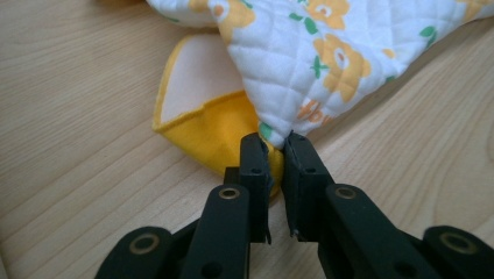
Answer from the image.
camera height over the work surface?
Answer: It's 11.3 cm up.
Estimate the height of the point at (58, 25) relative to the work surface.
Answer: It's 0.0 cm up.
